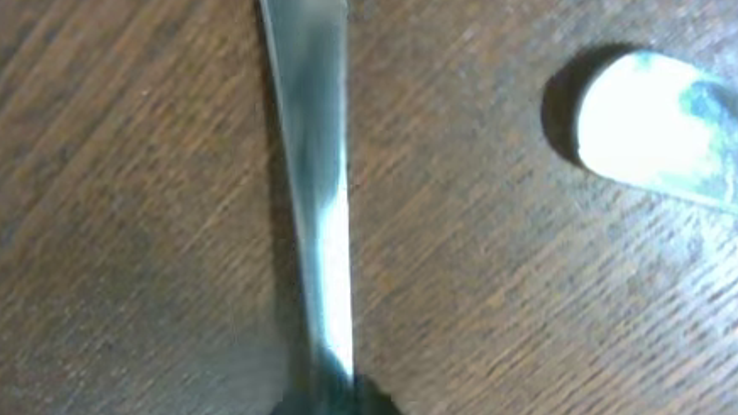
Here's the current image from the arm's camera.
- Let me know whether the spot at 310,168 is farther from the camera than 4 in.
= no
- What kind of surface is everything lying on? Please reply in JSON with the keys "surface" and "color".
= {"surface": "wood-grain surface", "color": "brown"}
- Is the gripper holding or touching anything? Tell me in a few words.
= Seemingly a long metal piece, at its narrow end
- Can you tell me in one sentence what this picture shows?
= A blurry close-up shows a long, tapering shiny metal piece, probably a utensil handle, running down a brown wood-grain surface, with the rounded end of another shiny metal piece at the right.
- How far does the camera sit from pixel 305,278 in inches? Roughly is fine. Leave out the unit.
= 3
